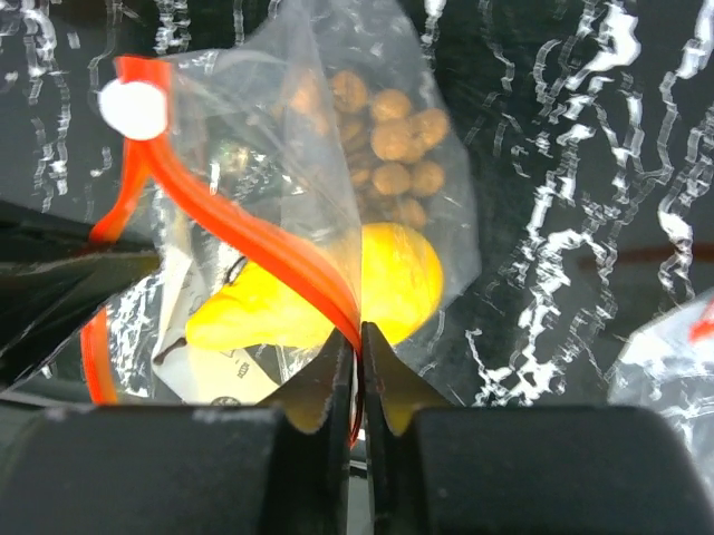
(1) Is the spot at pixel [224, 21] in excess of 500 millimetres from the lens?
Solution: No.
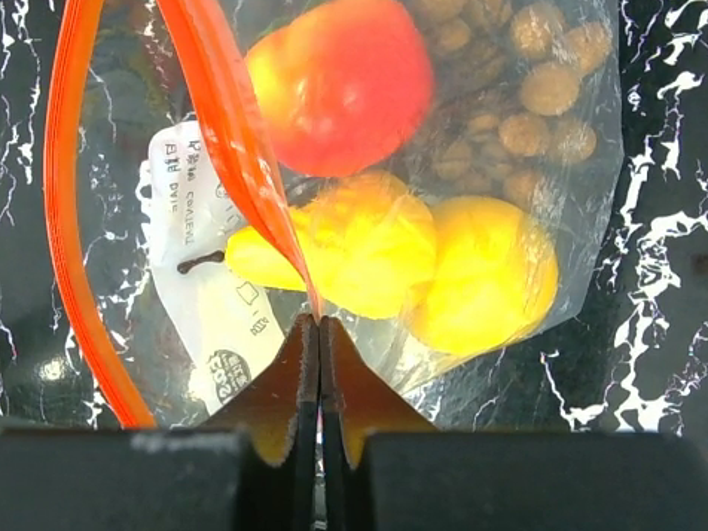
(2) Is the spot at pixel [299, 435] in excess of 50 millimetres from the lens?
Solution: Yes.
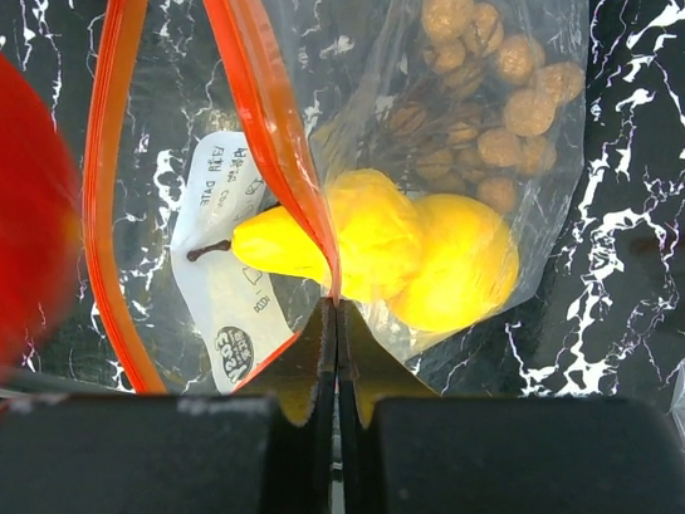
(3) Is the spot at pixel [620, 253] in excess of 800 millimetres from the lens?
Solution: No.
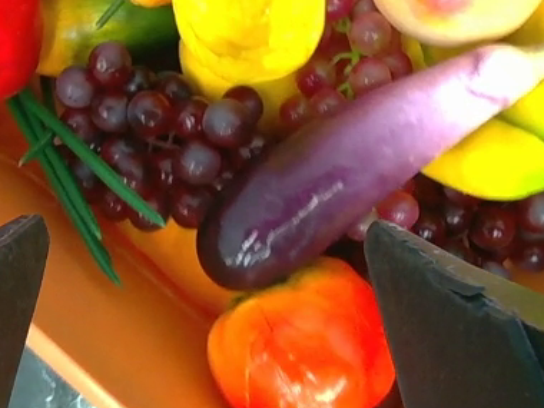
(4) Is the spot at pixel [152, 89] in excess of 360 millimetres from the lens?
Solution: No.
